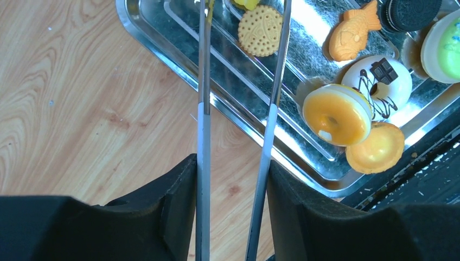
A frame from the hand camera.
Please identify whether the orange tart or the orange donut located at x=337, y=113 is farther from the gripper's fingertips.

The orange tart

Of the two objects the white chocolate donut located at x=379, y=79 and the round biscuit, which is at the smaller distance from the gripper's fingertips?

The round biscuit

The location of the fish cake located at x=352, y=32: how do I move the orange donut located at x=337, y=113 there, using the camera's left/right, up/down and forward/back?

0.02m to the right / 0.08m up / 0.00m forward

